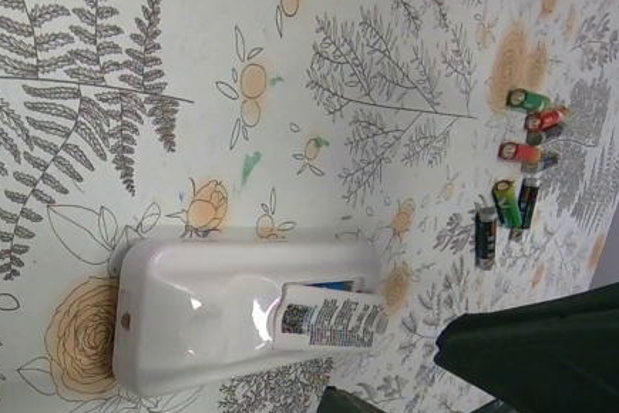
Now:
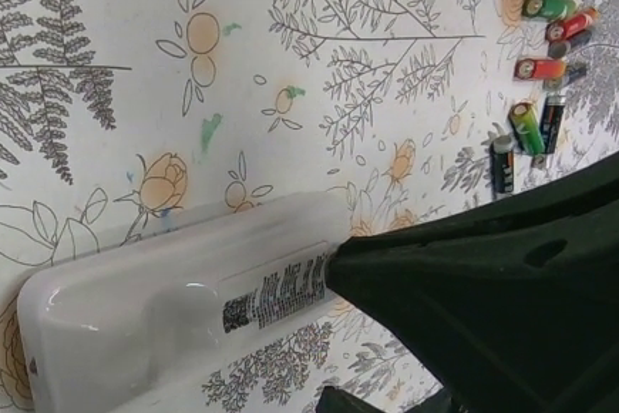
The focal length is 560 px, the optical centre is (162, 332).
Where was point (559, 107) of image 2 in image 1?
[535, 189]
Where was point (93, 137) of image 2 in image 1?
[156, 156]
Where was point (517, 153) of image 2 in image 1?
[498, 224]
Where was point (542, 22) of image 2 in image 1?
[523, 112]
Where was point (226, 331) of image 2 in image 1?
moved
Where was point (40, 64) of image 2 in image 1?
[123, 87]
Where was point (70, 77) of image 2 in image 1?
[144, 102]
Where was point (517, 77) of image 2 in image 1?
[500, 157]
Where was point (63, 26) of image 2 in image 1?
[145, 58]
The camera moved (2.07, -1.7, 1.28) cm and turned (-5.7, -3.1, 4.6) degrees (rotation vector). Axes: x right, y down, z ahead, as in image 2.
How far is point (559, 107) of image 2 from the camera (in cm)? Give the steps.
Same point in image 1: (535, 189)
Lens distortion: too large to triangulate
Estimated depth ≈ 33.2 cm
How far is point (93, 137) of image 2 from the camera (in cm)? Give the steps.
Same point in image 1: (156, 156)
Lens distortion: small
Without the rotation = (156, 156) rotated by (5.7, 3.1, -4.6) degrees = (170, 92)
Shift in x = 170 − 93 = 77 px
Pixels from centre = 170 − 162 = 8 px
Depth = (focal length × move right − pixels from centre × move ahead) / shift = (560 × 2.07 − 8 × 1.28) / 77 = (1159.2 − 10.24) / 77 = 1148.96 / 77 = 14.9 cm
